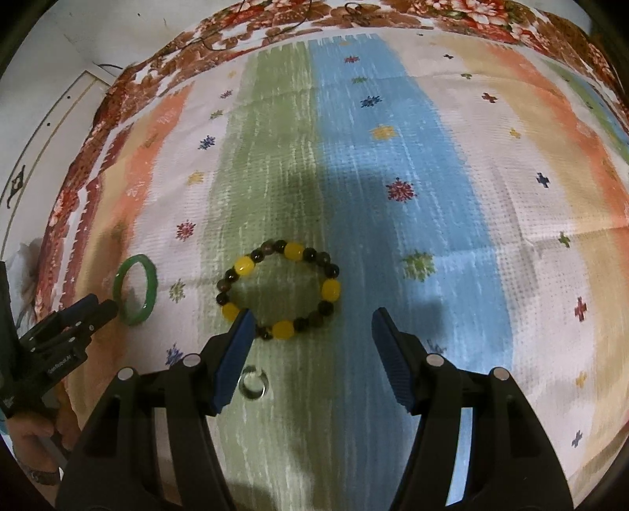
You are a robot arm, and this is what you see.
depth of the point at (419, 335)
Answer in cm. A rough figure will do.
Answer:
13
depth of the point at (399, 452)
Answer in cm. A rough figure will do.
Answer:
10
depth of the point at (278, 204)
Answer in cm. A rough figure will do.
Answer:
19
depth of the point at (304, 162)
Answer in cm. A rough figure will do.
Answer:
20
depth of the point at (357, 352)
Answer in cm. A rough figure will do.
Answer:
14
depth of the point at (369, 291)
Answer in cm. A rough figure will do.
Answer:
15
